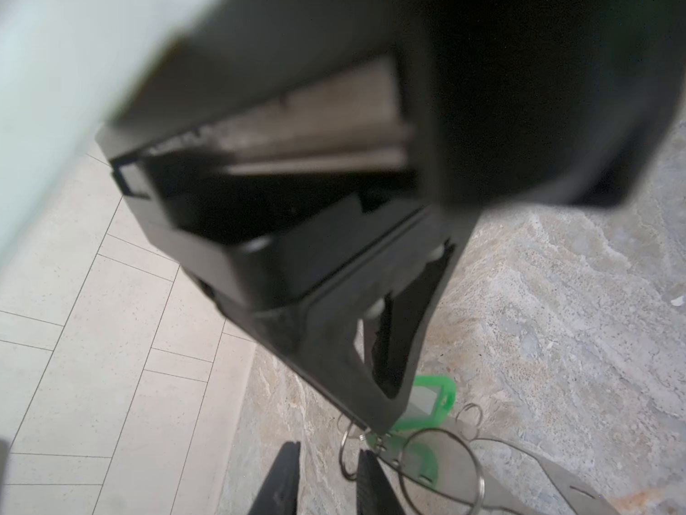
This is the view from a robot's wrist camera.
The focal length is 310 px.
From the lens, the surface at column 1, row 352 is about 40.4 cm away.
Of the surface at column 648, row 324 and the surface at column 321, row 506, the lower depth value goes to the surface at column 648, row 324.
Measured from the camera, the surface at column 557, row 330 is 26.7 cm away.
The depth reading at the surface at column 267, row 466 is 46.2 cm.
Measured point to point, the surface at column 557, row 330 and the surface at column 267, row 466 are 44.0 cm apart.
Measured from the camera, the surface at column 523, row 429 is 25.5 cm away.
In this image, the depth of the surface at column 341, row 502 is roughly 34.5 cm.
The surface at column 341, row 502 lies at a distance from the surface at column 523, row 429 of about 22.4 cm.
